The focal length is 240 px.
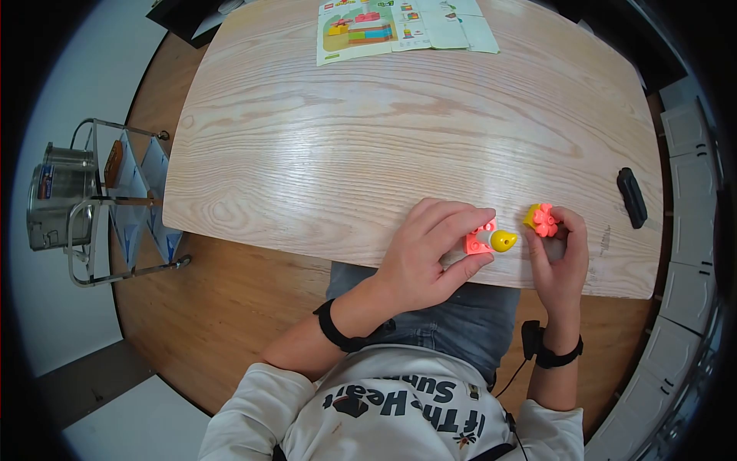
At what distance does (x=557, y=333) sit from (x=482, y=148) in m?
0.27

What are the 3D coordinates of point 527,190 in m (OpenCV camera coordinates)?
(0.207, -0.071, 0.260)

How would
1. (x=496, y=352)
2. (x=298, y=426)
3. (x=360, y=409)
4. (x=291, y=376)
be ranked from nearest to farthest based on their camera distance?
(x=298, y=426)
(x=360, y=409)
(x=291, y=376)
(x=496, y=352)

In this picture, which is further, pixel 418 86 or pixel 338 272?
pixel 338 272

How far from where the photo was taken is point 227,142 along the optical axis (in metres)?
0.32

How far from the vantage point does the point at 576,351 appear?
21.8 cm

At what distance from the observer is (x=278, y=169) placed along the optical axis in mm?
308

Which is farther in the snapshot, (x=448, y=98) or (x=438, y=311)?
(x=438, y=311)

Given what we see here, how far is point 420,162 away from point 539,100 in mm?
227

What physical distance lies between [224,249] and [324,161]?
115.0 cm

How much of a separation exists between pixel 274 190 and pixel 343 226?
0.382 feet

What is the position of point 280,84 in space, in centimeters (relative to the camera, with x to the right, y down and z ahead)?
(-14.7, -25.5, 29.7)

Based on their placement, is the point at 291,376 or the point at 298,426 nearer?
the point at 298,426

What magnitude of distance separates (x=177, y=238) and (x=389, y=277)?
1362 millimetres

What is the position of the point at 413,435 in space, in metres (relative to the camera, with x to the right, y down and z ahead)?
(0.044, 0.205, 0.190)

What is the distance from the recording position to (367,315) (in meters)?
0.26

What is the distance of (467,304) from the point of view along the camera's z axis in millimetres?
433

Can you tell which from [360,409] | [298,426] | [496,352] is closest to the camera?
[298,426]

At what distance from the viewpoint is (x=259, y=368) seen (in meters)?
0.27

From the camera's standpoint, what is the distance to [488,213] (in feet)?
0.64

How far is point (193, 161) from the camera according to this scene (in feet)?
1.10

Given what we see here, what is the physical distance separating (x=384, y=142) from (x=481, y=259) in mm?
187

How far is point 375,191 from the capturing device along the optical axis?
0.29 m
